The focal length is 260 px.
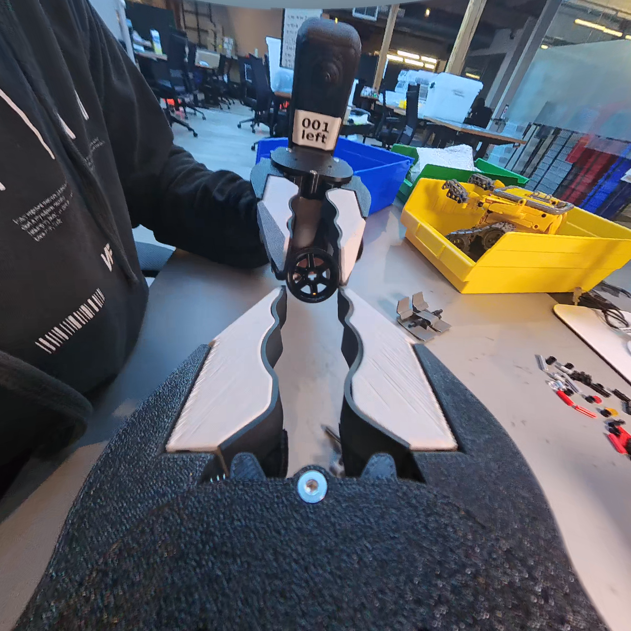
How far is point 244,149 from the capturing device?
11.705ft

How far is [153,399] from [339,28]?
0.797 ft

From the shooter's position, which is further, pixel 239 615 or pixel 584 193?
pixel 584 193

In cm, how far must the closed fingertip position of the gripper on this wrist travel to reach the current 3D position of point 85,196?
18.8

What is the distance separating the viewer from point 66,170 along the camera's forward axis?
0.175 meters

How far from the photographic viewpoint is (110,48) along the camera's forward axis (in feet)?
0.859

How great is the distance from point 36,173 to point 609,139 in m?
5.645

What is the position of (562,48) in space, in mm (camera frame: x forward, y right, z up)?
(3948, 3683, 3987)

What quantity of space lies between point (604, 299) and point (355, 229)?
50.2cm

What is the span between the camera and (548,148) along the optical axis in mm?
4186

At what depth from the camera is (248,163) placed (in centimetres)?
312.0

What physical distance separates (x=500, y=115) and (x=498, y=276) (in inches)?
260.49

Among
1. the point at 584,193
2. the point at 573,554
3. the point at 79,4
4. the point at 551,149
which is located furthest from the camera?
the point at 551,149

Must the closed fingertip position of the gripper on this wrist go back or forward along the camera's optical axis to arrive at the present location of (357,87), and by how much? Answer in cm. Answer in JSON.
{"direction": "forward", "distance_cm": 415.5}

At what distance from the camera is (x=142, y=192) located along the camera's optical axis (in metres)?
0.322

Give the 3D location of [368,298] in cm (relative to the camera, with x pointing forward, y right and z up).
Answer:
(34.7, 7.0, 2.2)

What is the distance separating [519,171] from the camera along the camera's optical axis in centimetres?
466.3

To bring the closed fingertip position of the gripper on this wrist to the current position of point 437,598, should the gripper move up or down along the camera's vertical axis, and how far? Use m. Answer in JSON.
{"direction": "down", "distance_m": 0.056}

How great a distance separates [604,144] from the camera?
3517mm

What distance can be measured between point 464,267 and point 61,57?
0.430m

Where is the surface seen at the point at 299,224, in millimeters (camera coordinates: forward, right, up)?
(241, -15, 82)

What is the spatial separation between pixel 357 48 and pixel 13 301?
0.837 ft

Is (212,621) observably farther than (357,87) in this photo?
No

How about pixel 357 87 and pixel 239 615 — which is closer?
pixel 239 615

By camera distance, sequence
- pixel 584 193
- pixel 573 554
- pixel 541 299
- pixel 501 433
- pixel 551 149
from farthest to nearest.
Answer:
pixel 551 149 > pixel 584 193 > pixel 541 299 > pixel 573 554 > pixel 501 433

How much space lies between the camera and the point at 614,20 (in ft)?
11.563

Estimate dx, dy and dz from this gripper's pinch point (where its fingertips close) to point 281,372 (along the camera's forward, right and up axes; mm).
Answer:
(87, -31, -66)
